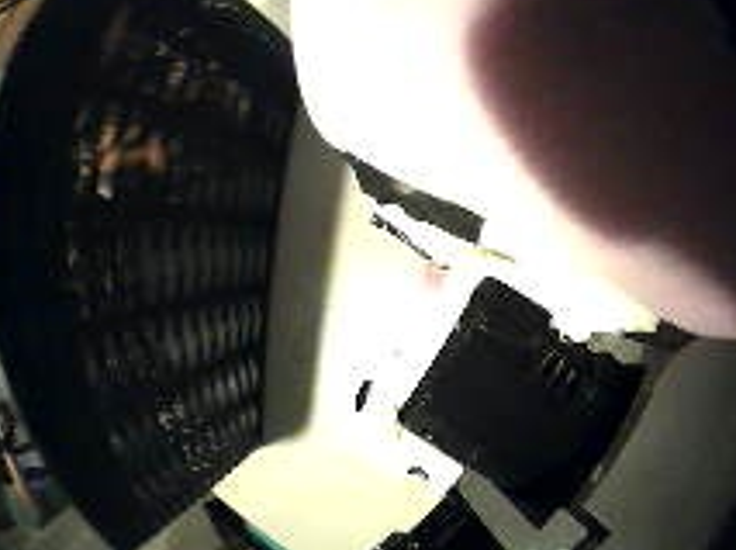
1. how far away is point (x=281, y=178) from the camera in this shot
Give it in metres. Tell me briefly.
0.142 metres.
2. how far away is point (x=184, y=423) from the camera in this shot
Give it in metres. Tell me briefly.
0.104 metres.
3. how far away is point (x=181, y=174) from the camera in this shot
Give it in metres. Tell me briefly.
0.084 metres.
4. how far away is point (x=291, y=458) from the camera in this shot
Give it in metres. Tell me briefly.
0.166 metres.
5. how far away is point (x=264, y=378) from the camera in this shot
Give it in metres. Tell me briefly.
0.167 metres.
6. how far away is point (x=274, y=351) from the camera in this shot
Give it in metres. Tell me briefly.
0.160 metres.
